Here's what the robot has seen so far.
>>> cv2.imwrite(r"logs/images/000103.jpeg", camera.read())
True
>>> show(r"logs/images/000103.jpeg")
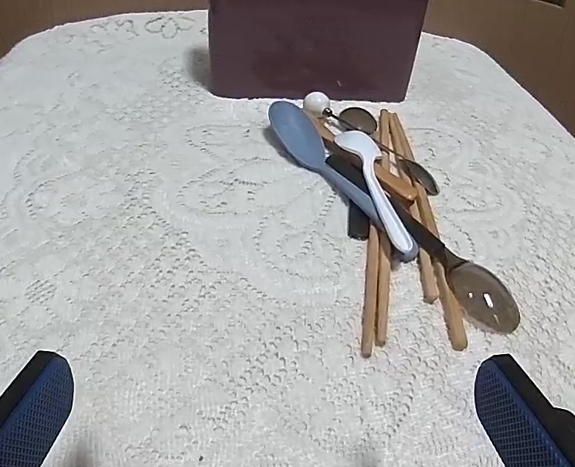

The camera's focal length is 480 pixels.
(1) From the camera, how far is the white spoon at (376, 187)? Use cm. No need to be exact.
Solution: 29 cm
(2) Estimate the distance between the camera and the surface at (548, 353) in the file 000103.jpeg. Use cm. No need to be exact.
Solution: 22 cm
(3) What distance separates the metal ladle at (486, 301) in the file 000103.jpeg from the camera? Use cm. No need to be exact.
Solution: 24 cm
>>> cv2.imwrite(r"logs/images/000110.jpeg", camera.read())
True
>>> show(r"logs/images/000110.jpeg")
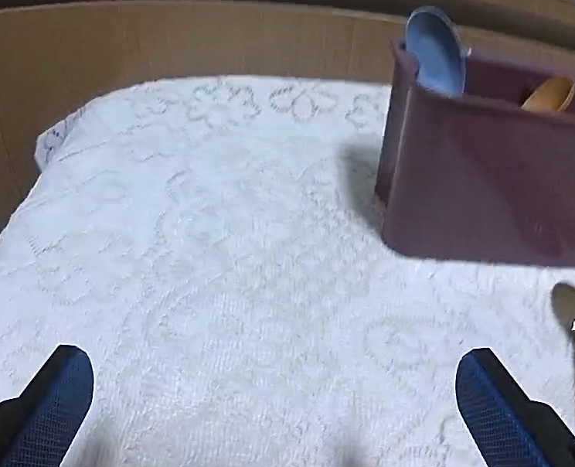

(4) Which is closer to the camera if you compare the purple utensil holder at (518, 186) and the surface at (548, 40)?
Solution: the purple utensil holder at (518, 186)
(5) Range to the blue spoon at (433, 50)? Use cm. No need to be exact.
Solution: 26 cm
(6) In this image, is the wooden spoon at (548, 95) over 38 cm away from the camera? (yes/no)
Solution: no
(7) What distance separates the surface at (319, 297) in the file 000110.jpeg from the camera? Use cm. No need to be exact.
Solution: 25 cm
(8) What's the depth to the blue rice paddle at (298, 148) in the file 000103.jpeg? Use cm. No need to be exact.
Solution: 32 cm
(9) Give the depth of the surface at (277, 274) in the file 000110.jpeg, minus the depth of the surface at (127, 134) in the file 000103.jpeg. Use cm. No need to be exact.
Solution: -8 cm
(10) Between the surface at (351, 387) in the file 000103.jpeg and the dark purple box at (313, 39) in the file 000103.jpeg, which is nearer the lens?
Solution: the surface at (351, 387) in the file 000103.jpeg
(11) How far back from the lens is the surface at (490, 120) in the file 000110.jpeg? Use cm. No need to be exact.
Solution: 21 cm
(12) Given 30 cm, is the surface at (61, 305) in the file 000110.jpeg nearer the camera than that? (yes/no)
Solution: yes
